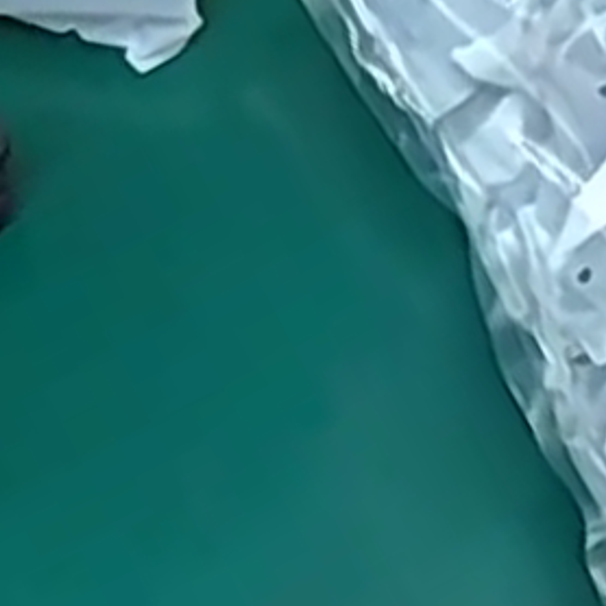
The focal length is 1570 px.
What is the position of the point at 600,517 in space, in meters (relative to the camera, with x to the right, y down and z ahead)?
(0.054, 0.039, 0.292)

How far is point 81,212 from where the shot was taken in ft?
1.132

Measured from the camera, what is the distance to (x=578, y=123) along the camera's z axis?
290 mm

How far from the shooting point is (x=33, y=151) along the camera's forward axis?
1.154 feet

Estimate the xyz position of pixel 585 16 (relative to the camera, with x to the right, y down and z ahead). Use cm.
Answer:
(5.2, -5.2, 29.4)

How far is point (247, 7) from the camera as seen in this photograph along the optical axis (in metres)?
0.369

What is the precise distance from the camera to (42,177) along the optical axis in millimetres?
348

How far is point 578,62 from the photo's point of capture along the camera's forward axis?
11.49 inches

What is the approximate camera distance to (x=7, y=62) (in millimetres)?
369

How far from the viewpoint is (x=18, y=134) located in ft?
1.162

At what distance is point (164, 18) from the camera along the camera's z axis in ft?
1.194
